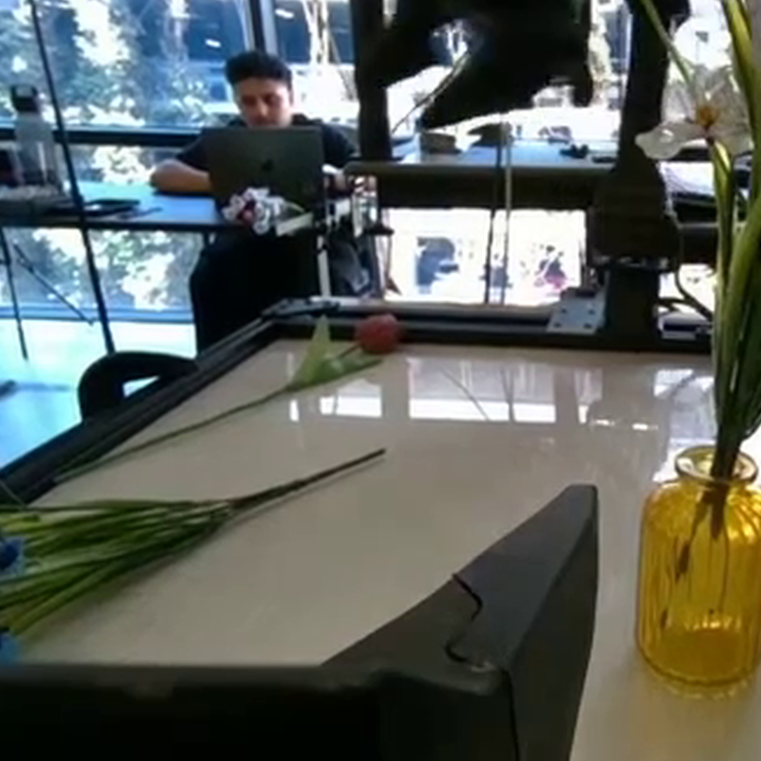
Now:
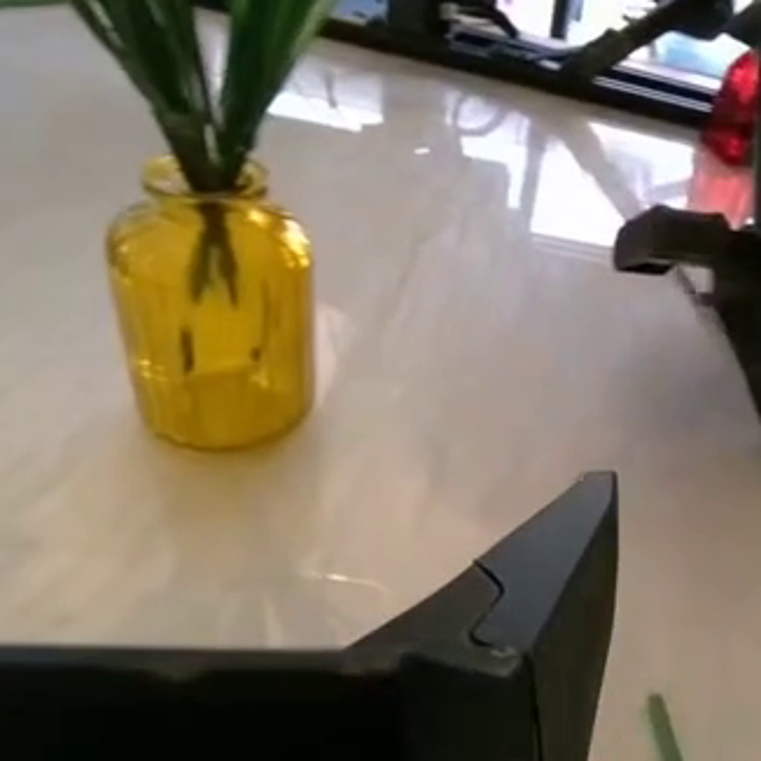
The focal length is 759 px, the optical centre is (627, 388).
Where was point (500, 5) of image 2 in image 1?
[693, 295]
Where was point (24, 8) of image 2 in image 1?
[355, 371]
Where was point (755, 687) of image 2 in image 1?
out of view
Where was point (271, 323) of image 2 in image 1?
[753, 572]
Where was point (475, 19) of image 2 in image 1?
[671, 312]
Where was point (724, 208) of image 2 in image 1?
out of view
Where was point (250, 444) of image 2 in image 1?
[729, 677]
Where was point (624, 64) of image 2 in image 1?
out of view
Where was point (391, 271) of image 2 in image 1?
hidden
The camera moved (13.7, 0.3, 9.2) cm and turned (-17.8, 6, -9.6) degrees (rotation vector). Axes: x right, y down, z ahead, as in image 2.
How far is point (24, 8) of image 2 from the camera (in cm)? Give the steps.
Match in image 1: (355, 371)
Lens distortion: too large to triangulate
Estimated depth: about 54.9 cm
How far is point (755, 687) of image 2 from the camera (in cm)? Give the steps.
Match in image 1: out of view, so can't triangulate
Estimated depth: about 26.1 cm
